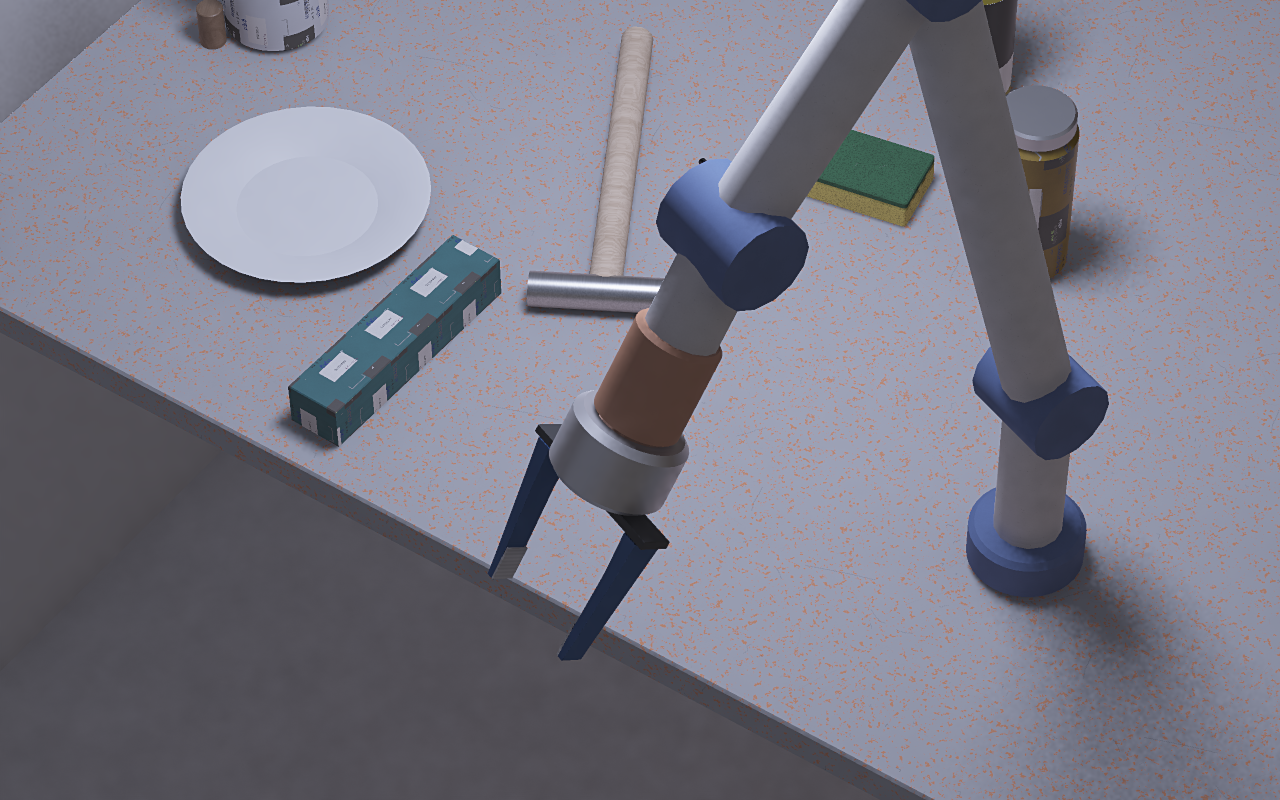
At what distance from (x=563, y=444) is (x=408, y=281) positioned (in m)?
0.53

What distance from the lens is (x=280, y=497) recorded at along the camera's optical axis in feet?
12.53

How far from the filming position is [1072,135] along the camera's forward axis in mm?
2747

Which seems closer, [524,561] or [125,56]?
[524,561]

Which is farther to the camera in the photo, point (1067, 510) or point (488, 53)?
point (488, 53)

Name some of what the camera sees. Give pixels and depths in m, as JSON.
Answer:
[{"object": "cylinder", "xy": [211, 24], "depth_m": 3.005}, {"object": "plate", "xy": [305, 194], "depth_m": 2.909}]

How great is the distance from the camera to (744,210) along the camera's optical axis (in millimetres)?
2216

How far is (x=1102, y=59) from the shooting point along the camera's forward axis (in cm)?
300.7

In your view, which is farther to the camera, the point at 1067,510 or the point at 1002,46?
the point at 1002,46

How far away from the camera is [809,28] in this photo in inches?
119.45

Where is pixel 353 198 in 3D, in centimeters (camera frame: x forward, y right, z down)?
(290.6, -21.5, -15.1)

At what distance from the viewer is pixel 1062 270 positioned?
9.361ft

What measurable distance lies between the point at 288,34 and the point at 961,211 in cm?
82.0

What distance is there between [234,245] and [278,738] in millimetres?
869

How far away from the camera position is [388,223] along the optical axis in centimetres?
287.9

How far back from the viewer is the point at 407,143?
9.599ft

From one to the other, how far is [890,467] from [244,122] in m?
0.58

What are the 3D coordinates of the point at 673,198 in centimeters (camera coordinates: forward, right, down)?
(223.8, 1.9, -11.7)
